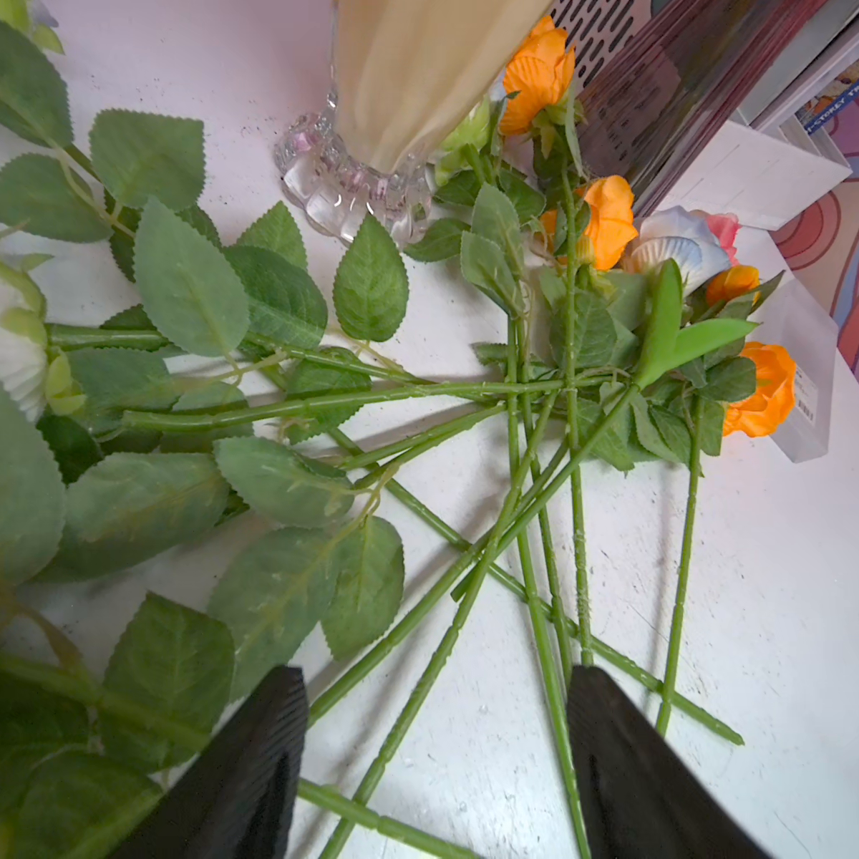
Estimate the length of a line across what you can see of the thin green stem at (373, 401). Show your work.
Physical span: about 20.5 cm
Endpoints: (123, 424), (561, 385)
Apparent span = sqrt((561 - 123)^2 + (424 - 385)^2) = 440 px
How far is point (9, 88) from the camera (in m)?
0.148
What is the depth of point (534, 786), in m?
0.198
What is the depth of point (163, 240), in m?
0.159
